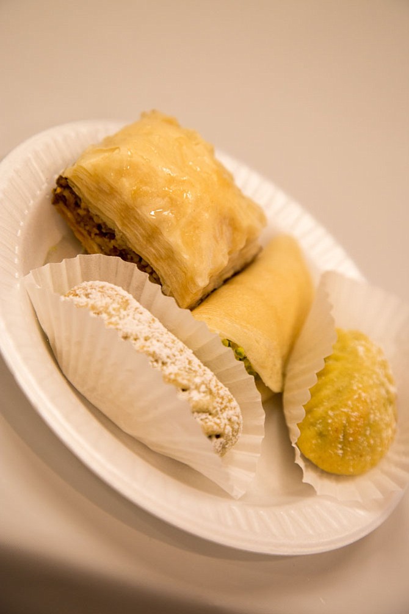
**If you measured the pistachio pastry near 349,408 with a tape, what would you get along its longest side, in mm?**
43 mm, roughly.

**Camera-to-atayef pancake near 264,309 range, in mm?**
Its depth is about 236 mm.

**What is the real-world size of the white paper liner near 135,374 at its longest, in mm?**
Estimated 77 mm.

